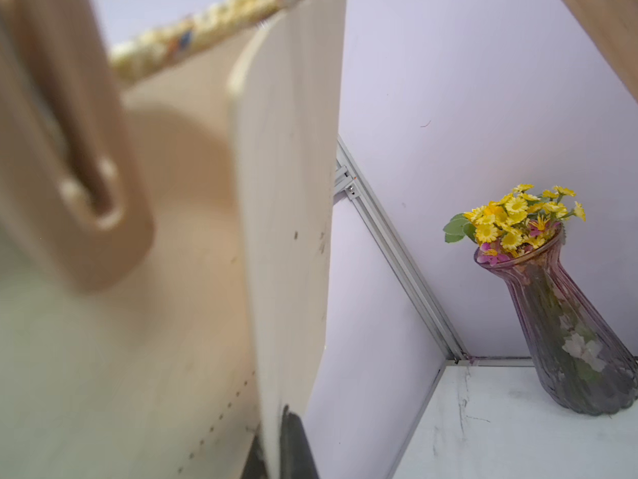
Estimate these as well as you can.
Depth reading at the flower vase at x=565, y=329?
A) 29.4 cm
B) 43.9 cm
B
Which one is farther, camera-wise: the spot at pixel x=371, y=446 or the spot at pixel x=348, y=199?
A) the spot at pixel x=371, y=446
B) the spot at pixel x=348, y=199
B
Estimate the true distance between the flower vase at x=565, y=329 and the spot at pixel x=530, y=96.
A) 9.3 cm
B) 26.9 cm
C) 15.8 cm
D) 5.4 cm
B
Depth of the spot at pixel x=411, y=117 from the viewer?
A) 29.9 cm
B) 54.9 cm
B
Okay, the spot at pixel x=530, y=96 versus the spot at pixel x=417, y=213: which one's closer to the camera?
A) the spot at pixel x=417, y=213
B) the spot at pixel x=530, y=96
B
